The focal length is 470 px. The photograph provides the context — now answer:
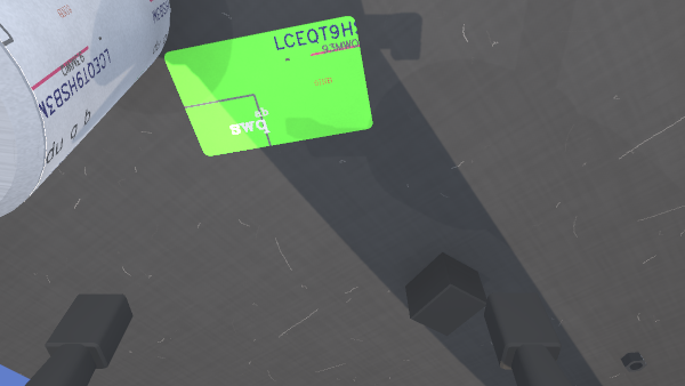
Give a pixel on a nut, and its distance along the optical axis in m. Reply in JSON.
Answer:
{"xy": [634, 362], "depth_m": 0.327}

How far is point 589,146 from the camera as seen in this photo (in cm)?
23.5

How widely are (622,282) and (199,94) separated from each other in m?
0.271

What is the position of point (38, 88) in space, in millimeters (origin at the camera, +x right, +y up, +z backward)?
(-70, 24, -107)

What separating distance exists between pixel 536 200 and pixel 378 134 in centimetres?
9.6

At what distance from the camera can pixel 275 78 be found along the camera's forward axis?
21.3 centimetres

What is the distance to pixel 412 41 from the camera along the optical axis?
20.4 cm

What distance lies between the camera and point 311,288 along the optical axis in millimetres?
294

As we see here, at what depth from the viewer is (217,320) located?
1.021 feet

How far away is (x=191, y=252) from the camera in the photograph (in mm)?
276

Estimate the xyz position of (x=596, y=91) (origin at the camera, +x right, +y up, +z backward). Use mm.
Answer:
(118, 47, -218)

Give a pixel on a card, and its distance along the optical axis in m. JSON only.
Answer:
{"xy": [274, 86], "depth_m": 0.215}

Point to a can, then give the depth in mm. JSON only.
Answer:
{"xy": [51, 78], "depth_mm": 112}

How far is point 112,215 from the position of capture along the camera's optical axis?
0.851ft

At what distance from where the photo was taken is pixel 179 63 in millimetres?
209

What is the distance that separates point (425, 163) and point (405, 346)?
0.150 m

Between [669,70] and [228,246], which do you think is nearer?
[669,70]

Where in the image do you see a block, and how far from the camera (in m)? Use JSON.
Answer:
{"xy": [445, 295], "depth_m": 0.258}

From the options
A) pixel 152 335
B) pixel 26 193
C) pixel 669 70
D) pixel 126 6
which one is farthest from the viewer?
pixel 152 335

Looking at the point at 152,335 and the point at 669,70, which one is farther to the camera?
the point at 152,335

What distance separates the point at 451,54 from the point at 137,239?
19.8cm
